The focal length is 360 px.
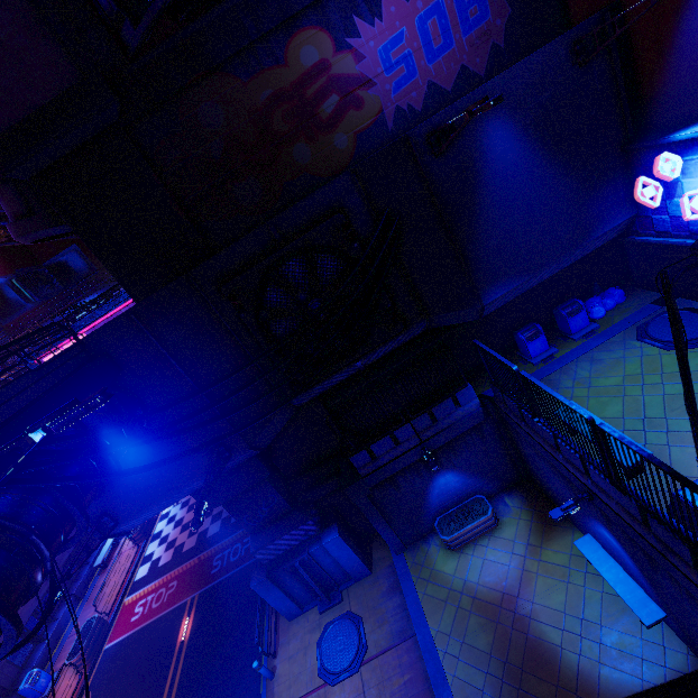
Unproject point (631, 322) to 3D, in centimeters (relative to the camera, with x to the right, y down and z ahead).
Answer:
(987, -93, 1248)

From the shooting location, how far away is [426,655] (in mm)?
11430

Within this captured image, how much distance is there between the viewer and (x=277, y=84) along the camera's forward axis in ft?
34.1

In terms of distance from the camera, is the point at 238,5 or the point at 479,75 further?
the point at 479,75

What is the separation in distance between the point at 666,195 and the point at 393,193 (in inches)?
298

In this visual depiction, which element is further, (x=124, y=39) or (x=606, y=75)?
(x=124, y=39)

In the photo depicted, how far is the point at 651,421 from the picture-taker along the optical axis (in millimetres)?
9350

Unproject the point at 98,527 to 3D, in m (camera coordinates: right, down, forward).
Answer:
(-8.13, 5.80, 11.75)

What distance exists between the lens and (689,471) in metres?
7.99

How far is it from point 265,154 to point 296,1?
3.89 meters

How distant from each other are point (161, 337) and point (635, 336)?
589 inches

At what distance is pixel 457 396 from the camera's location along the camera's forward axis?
12742 mm

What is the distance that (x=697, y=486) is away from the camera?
527 centimetres

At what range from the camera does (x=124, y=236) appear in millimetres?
10989

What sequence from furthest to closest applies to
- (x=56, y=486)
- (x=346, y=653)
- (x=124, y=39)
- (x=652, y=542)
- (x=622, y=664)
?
(x=346, y=653)
(x=124, y=39)
(x=622, y=664)
(x=652, y=542)
(x=56, y=486)

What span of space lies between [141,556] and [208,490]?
2147 cm

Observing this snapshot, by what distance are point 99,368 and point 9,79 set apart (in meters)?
9.75

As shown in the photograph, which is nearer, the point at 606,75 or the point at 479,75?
the point at 606,75

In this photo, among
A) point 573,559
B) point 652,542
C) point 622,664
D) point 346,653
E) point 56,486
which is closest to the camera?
point 56,486

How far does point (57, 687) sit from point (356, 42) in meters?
31.6

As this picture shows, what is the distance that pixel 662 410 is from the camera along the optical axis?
9439 millimetres

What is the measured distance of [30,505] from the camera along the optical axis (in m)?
6.40

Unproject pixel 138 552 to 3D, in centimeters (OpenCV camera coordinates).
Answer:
(-1456, 1409, 2509)
